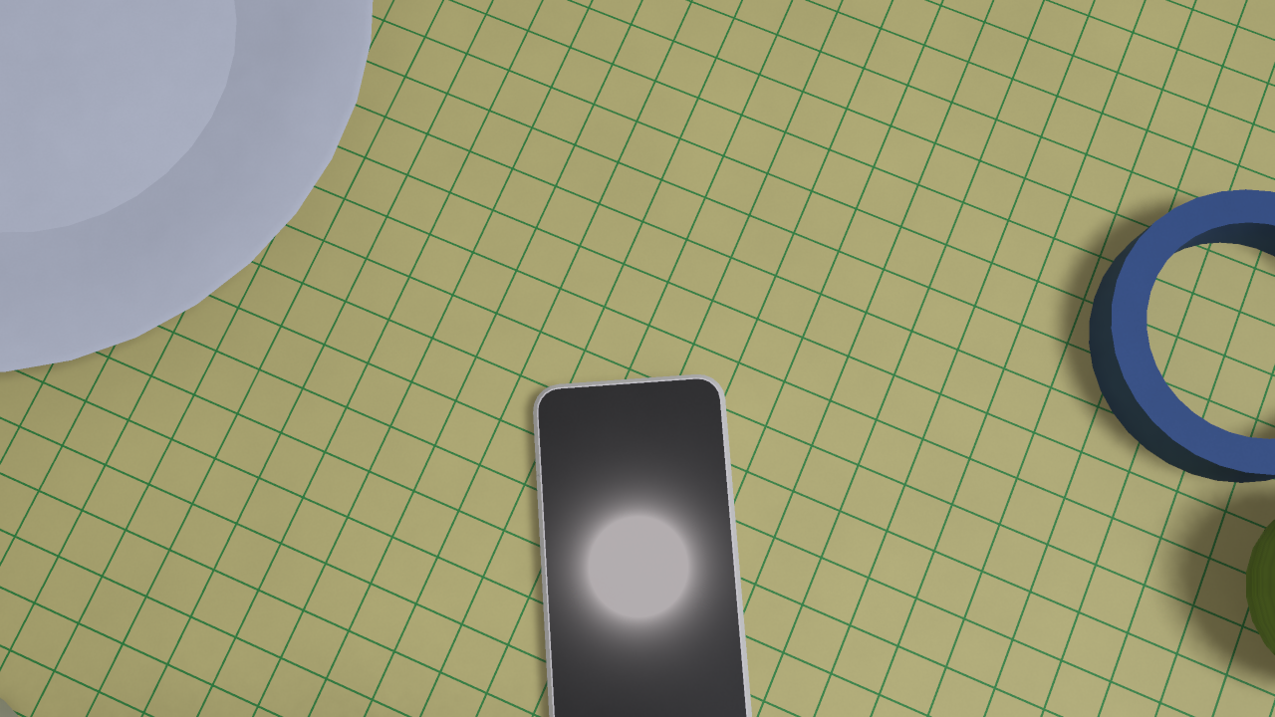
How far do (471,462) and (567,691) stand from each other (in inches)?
3.43

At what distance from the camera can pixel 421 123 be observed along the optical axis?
19.32 inches

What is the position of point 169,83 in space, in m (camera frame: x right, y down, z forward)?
(-0.177, -0.104, 0.492)

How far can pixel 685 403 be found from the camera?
45.8cm

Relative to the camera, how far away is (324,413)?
469mm

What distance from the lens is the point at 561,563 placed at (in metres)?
0.448

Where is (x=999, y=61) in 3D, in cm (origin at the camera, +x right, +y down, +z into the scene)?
(13.7, -11.3, 49.1)

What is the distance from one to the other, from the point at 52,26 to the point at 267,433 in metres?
0.182

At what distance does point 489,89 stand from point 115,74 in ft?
0.467

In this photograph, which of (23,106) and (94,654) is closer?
(94,654)

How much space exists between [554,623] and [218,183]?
0.662 ft

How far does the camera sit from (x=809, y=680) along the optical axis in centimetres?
44.6

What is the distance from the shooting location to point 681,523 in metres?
0.450

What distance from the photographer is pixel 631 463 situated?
0.454 metres

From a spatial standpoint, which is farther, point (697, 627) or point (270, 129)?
point (270, 129)

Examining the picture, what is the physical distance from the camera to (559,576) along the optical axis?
17.59 inches

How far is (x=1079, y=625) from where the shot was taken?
448 millimetres

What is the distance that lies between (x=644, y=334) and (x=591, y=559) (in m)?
0.084

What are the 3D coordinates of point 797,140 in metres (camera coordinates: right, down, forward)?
(0.060, -0.082, 0.486)

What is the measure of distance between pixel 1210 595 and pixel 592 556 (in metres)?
0.214

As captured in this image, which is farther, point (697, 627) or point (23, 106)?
point (23, 106)
